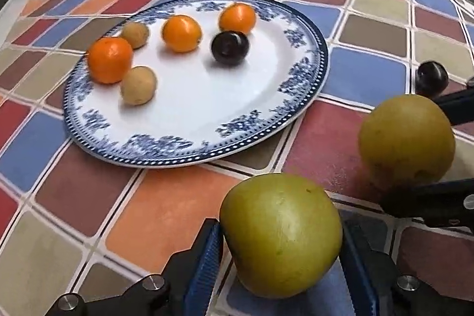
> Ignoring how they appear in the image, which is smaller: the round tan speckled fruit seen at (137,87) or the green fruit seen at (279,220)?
The round tan speckled fruit
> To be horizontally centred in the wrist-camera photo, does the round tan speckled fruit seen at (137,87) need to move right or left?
Right
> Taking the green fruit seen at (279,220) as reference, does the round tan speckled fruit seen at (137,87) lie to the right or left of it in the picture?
Left
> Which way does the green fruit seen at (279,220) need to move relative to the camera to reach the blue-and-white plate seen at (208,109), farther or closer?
Farther
